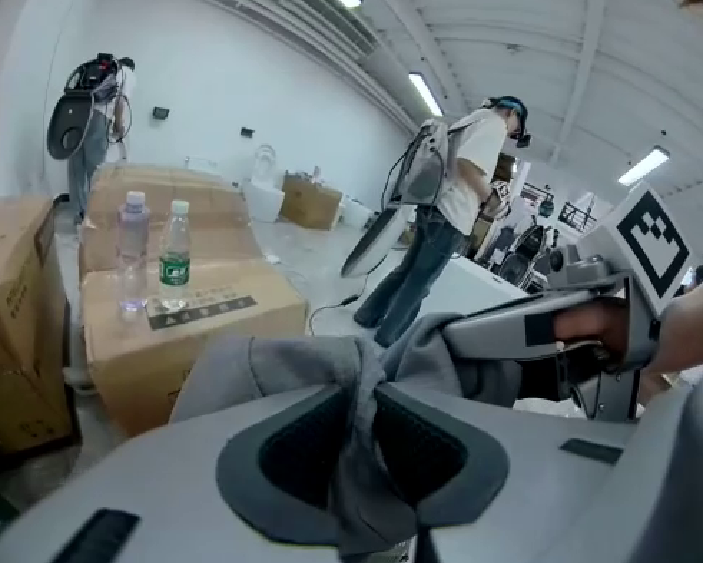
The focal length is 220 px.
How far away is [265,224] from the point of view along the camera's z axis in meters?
2.576

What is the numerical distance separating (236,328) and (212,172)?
261.6 centimetres

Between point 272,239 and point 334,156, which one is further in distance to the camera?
point 334,156

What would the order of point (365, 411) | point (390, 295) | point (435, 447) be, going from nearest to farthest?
point (435, 447) → point (365, 411) → point (390, 295)

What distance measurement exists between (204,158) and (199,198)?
2.382m

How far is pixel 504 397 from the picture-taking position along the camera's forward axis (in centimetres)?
12.0

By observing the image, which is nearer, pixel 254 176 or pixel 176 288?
pixel 176 288

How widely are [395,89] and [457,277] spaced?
3454mm

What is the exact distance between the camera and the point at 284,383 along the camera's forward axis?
11.1 centimetres

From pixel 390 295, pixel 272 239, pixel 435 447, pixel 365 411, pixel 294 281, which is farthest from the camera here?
pixel 272 239

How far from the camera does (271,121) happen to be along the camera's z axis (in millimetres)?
2457

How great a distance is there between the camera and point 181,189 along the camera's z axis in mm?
585

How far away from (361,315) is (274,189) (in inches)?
83.11

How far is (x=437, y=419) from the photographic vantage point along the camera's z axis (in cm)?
6.9

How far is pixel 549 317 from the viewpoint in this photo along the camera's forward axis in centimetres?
9.2

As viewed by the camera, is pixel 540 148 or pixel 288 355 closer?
pixel 288 355

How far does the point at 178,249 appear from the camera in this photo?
34.9cm

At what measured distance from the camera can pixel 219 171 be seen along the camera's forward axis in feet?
7.871

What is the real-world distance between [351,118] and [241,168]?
2.051m

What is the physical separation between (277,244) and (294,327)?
67.53 inches

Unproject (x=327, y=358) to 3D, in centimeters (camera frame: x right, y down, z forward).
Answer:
(-1.3, 4.1, 11.0)

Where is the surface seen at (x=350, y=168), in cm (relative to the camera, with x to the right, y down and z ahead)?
(-3.5, -213.4, 376.6)

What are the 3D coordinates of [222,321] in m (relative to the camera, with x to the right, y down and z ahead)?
(-0.279, 0.087, 0.425)
